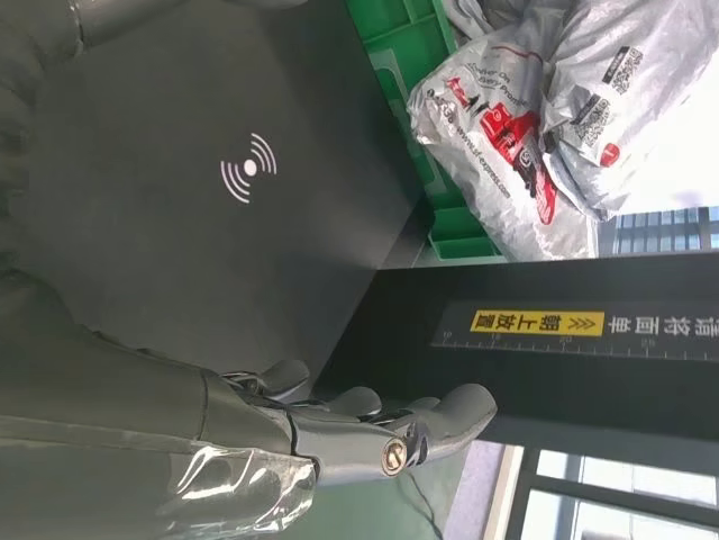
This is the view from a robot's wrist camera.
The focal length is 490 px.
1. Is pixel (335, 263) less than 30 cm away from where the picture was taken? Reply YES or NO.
NO
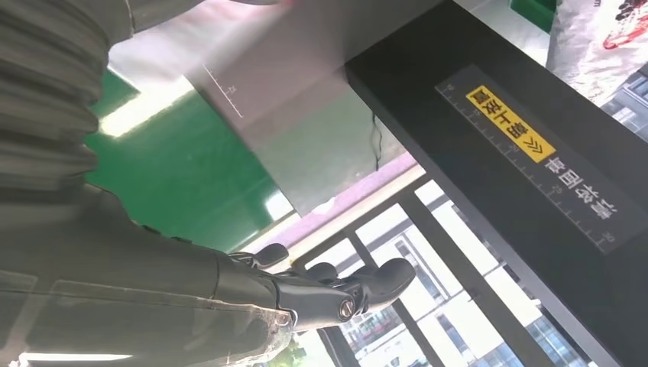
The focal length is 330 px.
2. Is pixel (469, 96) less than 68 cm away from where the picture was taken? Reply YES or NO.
YES
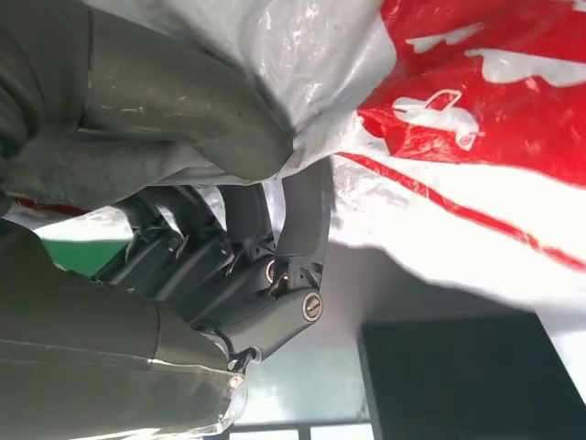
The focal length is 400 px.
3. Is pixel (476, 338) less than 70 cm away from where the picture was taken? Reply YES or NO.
YES
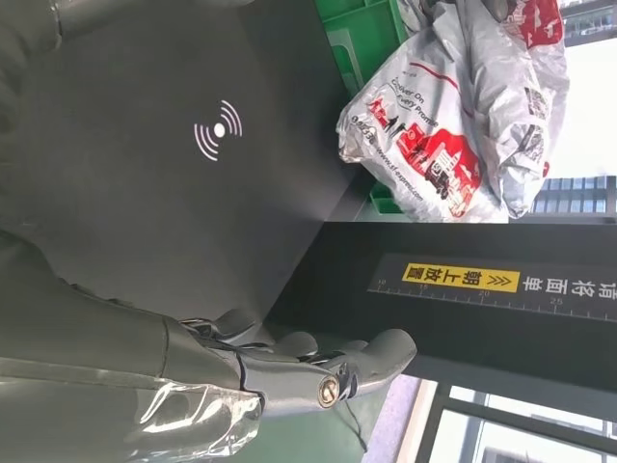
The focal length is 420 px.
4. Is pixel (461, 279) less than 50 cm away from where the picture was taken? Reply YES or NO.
YES
